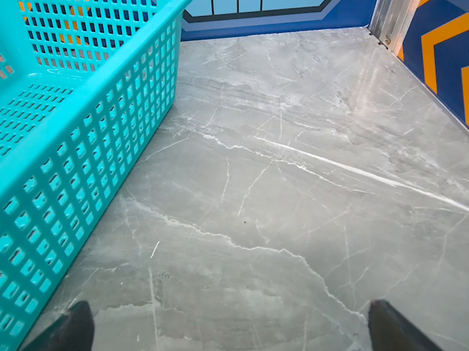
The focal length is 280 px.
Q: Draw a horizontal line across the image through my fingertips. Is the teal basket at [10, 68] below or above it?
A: above
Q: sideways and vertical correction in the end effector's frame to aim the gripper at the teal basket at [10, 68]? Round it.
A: left by 25 centimetres, then up by 3 centimetres
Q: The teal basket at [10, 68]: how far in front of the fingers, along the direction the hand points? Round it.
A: about 26 centimetres
